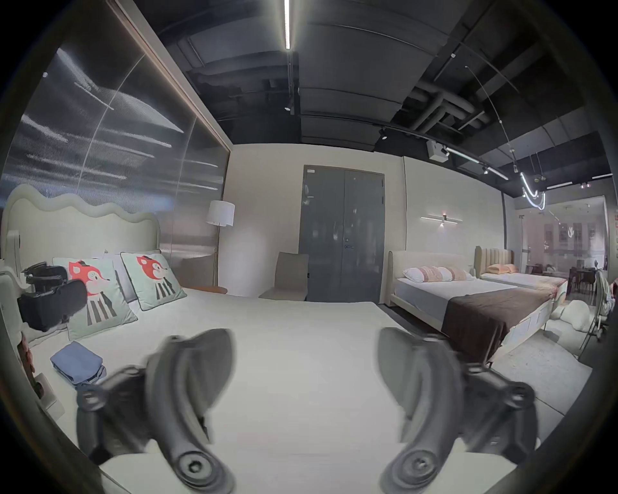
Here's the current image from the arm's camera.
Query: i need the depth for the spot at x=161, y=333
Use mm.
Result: 580 millimetres
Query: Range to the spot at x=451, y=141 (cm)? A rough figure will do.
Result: 292 centimetres
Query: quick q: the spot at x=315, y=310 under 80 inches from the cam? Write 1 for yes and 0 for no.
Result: 1
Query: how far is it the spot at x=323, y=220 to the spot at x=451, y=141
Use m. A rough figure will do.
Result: 3.67 metres
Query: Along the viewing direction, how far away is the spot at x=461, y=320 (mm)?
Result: 1164 millimetres
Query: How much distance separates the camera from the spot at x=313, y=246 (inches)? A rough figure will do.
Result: 116 inches
